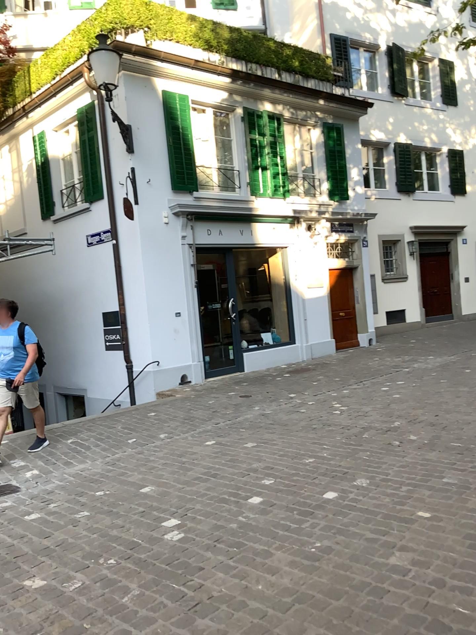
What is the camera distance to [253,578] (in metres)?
2.58

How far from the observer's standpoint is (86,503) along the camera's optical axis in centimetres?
397

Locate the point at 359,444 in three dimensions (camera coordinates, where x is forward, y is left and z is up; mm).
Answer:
(4707, -1092, -1188)

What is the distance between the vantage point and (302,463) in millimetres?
4340

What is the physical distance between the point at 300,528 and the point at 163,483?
154cm

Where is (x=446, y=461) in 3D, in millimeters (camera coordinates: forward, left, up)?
(3961, -1569, -1129)

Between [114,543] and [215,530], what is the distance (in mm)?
608

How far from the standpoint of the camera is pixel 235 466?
4.55m

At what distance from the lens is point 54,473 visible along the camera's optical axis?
500cm

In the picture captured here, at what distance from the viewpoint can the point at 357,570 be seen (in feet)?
8.30

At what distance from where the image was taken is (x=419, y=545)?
107 inches

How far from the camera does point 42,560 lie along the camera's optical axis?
2.99 meters

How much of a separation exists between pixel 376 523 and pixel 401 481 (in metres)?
0.71

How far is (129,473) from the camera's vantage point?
4.71 metres

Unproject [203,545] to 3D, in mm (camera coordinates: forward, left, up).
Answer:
(3002, 191, -1335)
